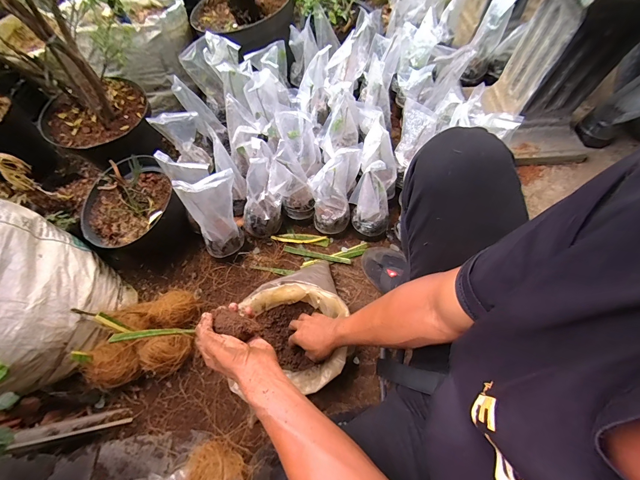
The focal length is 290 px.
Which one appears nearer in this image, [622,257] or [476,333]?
[622,257]

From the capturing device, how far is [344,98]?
669 millimetres

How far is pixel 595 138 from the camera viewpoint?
34.30 inches

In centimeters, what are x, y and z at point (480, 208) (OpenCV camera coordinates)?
(18.0, -3.5, 32.9)

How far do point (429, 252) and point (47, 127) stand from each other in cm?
105.5

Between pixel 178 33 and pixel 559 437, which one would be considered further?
pixel 178 33

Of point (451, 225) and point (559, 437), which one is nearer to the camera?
point (559, 437)

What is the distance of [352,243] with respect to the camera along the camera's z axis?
783mm

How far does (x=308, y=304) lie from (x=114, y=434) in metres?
0.46

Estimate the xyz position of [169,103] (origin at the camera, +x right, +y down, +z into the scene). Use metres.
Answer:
(-0.519, -0.472, 1.015)

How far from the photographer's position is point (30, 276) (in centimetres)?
56.0

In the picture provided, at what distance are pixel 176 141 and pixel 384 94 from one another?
21.22 inches

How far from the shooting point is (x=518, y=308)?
0.23 metres

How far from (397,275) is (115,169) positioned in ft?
2.29

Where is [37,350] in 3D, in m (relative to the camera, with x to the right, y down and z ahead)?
(-0.527, 0.205, 0.547)

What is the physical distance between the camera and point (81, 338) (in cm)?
60.8

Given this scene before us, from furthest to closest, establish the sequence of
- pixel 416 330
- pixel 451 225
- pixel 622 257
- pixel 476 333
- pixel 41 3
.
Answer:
pixel 41 3, pixel 416 330, pixel 451 225, pixel 476 333, pixel 622 257

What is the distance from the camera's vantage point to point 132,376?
2.022 ft

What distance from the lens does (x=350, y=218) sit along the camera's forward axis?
0.75 meters

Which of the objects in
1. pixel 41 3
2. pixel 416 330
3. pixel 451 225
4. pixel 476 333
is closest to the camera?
pixel 476 333

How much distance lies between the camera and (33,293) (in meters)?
0.55

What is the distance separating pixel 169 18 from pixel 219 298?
843 mm

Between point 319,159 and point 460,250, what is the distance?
0.50m
